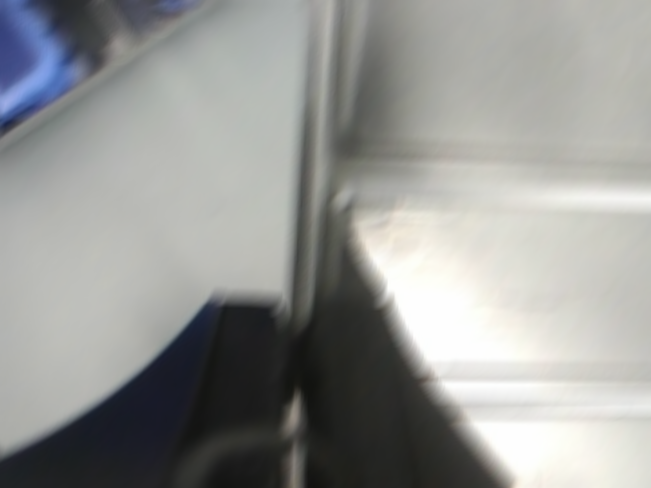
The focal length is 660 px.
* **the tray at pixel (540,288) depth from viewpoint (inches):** 6.0
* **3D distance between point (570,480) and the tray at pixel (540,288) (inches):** 2.2
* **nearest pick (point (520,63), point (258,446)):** point (258,446)
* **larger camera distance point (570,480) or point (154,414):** point (570,480)
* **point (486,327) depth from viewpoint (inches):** 6.0
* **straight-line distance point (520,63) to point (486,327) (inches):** 2.3
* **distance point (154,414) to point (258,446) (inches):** 0.5
